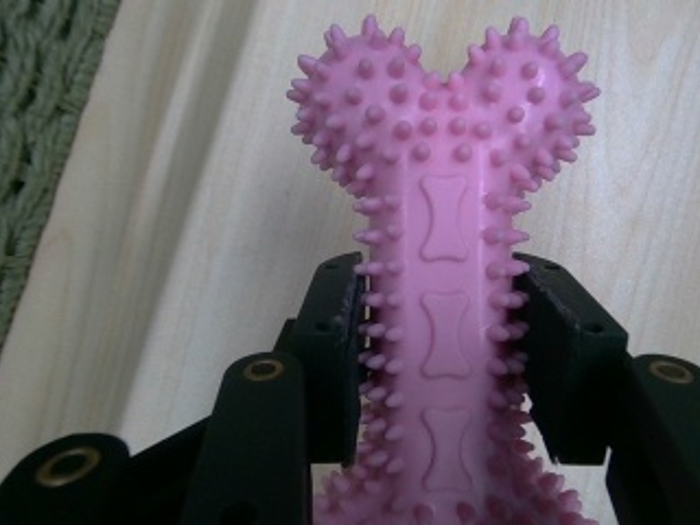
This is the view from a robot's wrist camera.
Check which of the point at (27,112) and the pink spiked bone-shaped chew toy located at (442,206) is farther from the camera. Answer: The point at (27,112).
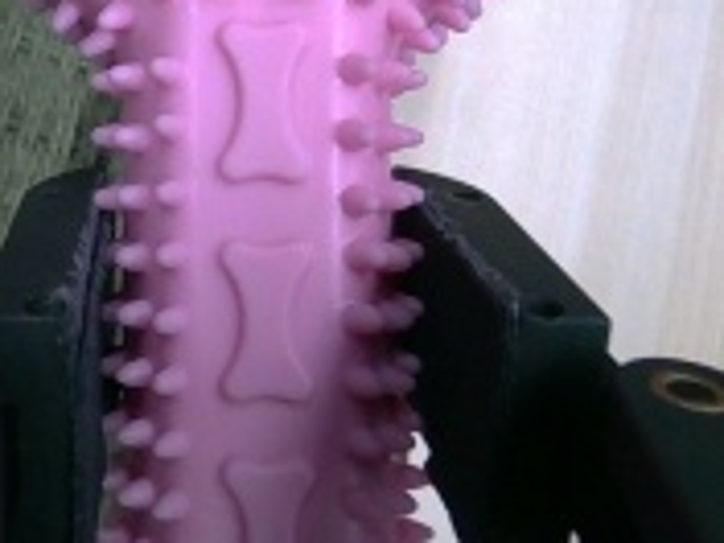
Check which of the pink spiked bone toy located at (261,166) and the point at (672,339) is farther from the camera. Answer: The point at (672,339).
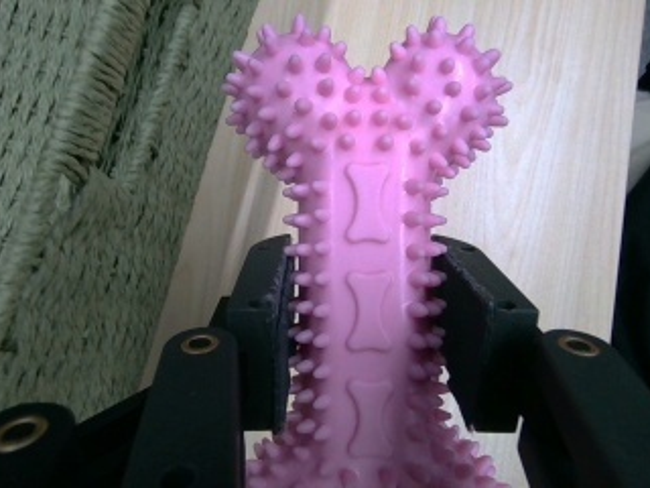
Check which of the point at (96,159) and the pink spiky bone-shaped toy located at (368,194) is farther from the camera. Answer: The point at (96,159).
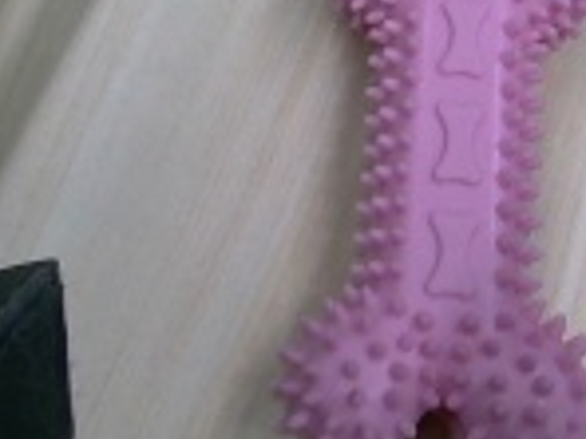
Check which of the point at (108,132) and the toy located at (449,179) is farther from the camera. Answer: The point at (108,132).
